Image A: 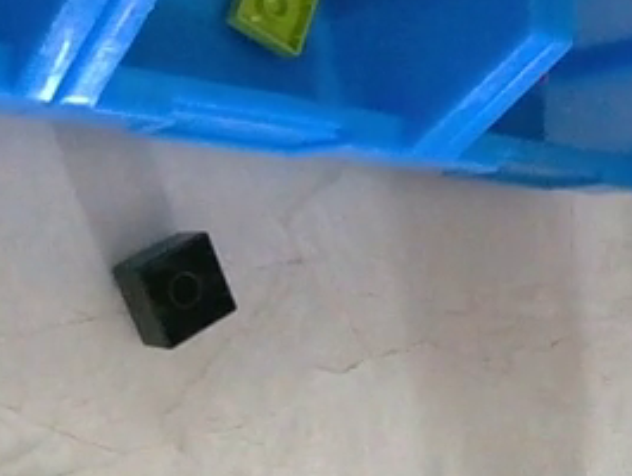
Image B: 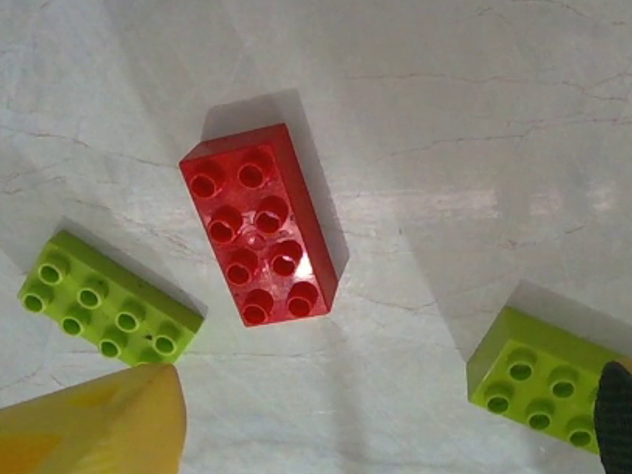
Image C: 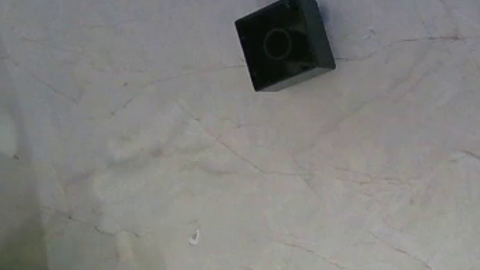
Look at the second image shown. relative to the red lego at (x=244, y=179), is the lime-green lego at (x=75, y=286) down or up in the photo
Down.

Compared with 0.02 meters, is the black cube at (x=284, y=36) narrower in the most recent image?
No.

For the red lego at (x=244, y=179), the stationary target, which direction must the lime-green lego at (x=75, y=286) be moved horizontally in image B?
Right.

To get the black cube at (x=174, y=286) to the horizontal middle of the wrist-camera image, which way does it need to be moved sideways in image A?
Right.

